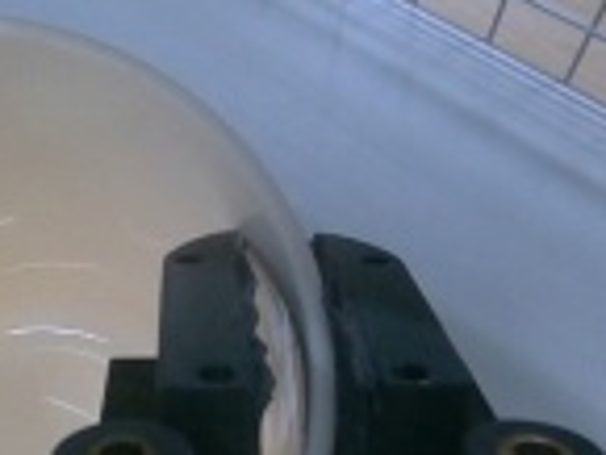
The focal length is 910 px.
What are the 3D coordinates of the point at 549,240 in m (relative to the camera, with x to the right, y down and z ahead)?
(0.061, 0.003, 0.236)

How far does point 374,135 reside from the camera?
252 mm

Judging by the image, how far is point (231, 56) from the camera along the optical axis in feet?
0.870

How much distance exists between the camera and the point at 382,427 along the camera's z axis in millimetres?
79

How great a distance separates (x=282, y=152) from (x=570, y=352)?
0.088 meters

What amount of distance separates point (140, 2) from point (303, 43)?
2.04 inches

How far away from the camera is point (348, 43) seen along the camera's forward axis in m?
0.273

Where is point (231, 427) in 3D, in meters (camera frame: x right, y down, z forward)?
(-0.006, 0.017, 0.077)

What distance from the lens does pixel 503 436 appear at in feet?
0.247

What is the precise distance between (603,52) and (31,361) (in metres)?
0.204

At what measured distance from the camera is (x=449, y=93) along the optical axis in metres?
0.264

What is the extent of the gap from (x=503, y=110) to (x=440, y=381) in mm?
193

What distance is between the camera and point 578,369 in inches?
8.42

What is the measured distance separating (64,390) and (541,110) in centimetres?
15.6

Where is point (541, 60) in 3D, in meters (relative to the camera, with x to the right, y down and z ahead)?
(0.072, -0.051, 0.290)

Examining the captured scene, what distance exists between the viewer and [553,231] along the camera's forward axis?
0.238 metres

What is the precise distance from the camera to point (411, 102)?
26.0 cm
